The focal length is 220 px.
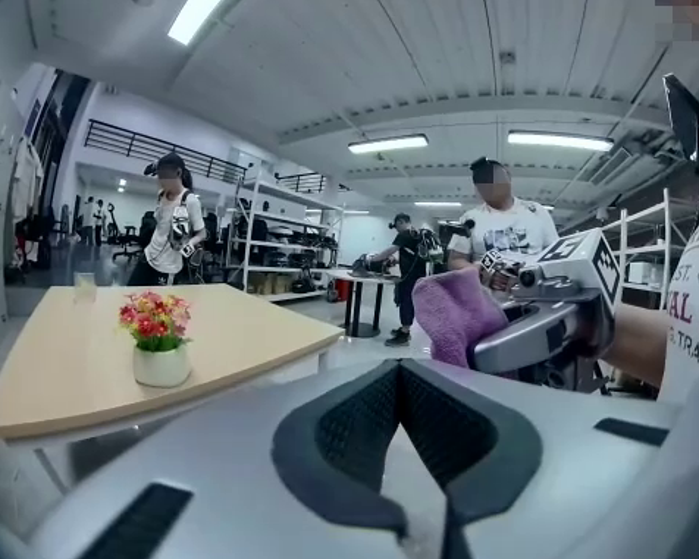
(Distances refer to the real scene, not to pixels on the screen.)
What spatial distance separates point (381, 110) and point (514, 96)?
1.679m

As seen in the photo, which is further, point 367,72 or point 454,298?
point 367,72

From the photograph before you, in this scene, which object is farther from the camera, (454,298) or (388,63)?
(388,63)

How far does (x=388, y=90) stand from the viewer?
2007 mm

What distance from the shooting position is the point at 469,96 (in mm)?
1736

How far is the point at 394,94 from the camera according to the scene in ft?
6.771

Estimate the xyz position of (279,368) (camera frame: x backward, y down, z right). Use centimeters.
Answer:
(-70.7, 28.7, -22.8)

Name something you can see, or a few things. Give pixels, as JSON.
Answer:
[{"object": "pot", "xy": [159, 364]}]

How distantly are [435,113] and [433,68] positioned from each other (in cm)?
57.2

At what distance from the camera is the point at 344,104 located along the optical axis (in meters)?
2.462

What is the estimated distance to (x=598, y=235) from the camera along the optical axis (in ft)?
0.387

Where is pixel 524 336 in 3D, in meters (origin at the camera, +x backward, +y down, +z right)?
(-0.119, 0.043, 0.115)

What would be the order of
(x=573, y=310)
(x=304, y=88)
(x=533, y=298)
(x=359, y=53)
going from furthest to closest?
(x=304, y=88) > (x=359, y=53) > (x=533, y=298) > (x=573, y=310)

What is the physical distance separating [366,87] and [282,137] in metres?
2.073

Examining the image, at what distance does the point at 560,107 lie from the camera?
1.183m

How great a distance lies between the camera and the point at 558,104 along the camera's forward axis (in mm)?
1183

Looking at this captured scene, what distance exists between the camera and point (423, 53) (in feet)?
4.409
